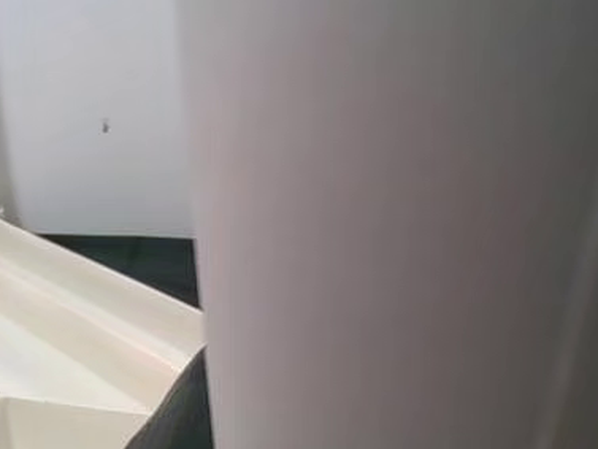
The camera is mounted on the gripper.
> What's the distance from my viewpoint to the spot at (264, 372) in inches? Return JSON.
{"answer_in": 2.4}
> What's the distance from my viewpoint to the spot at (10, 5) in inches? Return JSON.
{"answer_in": 23.3}
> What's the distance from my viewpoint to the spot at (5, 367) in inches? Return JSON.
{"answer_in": 14.7}
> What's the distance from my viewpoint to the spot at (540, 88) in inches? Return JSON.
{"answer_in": 1.7}
